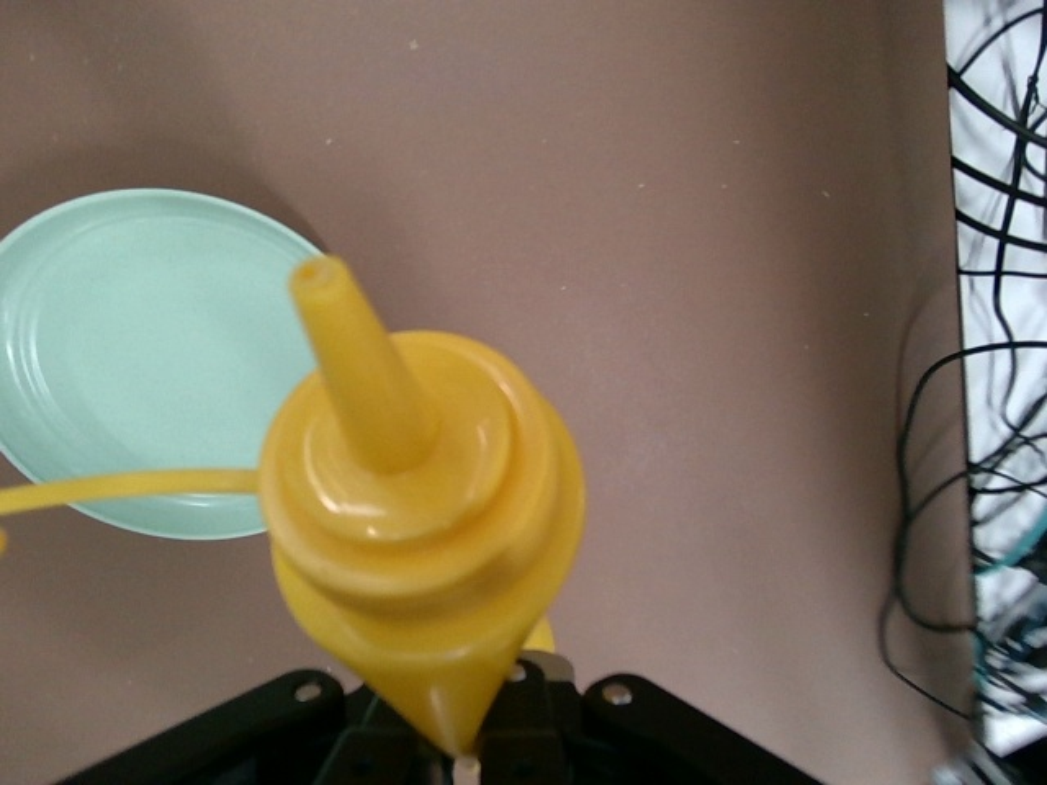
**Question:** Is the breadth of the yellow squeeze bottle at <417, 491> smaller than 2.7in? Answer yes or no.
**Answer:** Yes.

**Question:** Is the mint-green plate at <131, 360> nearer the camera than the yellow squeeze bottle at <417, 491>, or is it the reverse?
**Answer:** yellow squeeze bottle

